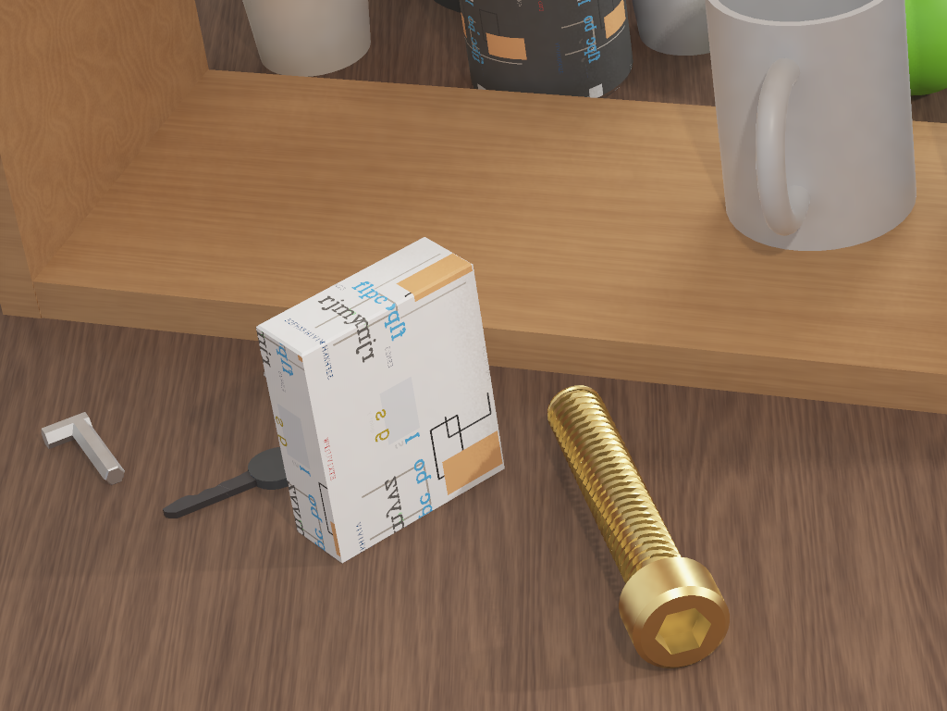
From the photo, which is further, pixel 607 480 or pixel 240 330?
pixel 240 330

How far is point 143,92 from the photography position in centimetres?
125.0

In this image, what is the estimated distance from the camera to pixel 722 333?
1094mm

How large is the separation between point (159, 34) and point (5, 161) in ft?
0.415

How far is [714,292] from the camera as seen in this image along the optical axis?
111.6 centimetres

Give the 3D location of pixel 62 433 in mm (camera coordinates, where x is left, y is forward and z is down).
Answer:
(145, 1117, 28)

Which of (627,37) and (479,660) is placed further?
(627,37)

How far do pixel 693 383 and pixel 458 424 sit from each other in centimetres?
9.5

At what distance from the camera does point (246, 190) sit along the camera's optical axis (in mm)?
1217

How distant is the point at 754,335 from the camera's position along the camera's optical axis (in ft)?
3.579

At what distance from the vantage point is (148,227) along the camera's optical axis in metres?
1.203

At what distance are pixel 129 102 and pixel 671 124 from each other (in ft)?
0.696

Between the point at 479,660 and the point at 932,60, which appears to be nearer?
the point at 479,660

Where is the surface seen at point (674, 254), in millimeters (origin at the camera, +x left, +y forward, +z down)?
(-72, 1140, -36)

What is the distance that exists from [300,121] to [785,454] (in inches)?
11.39

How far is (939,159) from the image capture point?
1169 mm

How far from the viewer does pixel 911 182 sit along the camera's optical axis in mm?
1139
